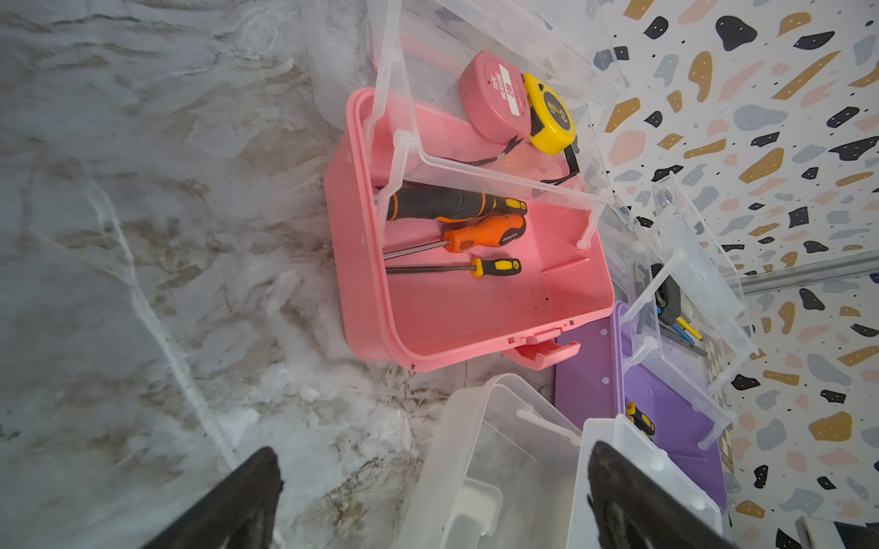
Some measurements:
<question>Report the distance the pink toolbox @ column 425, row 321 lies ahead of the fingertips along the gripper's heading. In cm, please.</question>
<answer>15.3cm</answer>
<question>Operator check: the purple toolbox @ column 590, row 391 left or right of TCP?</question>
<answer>Right</answer>
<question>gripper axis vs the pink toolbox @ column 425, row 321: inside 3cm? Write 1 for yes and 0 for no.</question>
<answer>0</answer>
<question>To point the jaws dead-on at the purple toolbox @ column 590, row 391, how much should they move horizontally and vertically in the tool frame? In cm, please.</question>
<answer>15.3cm to the right / 13.5cm down</answer>
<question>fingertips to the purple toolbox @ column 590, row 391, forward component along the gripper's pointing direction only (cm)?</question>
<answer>16.4cm</answer>
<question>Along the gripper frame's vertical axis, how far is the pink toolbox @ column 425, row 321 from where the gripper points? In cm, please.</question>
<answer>5.1cm down</answer>
